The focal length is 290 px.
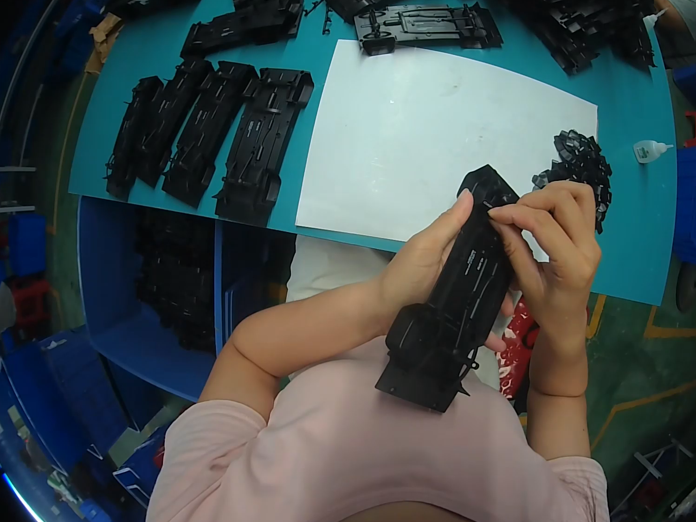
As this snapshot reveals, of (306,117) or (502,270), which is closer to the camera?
(502,270)

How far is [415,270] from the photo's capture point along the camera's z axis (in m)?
0.182

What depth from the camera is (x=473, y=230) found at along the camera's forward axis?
194 millimetres

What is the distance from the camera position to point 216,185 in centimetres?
32.5

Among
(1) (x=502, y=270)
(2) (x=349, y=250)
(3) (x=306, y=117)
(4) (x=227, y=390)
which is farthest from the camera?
(2) (x=349, y=250)

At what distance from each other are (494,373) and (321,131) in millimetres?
448

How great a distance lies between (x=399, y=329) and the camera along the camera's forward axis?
0.628 feet

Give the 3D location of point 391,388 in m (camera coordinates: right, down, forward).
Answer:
(0.027, 0.085, 0.177)

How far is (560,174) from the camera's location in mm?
271

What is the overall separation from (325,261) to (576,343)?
13.18 inches

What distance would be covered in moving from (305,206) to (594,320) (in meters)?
1.467

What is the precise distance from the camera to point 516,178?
291 mm

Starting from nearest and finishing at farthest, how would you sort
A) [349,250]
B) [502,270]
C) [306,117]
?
1. [502,270]
2. [306,117]
3. [349,250]

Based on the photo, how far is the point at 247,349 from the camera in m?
0.277

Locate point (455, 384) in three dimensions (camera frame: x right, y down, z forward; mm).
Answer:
(80, 96, 195)

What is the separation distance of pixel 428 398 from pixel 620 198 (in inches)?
15.46

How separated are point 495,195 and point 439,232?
2.49 inches

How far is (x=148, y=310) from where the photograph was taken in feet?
2.978

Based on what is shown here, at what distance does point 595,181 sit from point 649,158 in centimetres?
15.2

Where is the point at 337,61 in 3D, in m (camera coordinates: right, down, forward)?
(-0.024, -0.250, 0.298)

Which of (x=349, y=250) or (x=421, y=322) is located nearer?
(x=421, y=322)

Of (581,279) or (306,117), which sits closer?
(581,279)

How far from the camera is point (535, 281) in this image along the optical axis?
0.172 metres
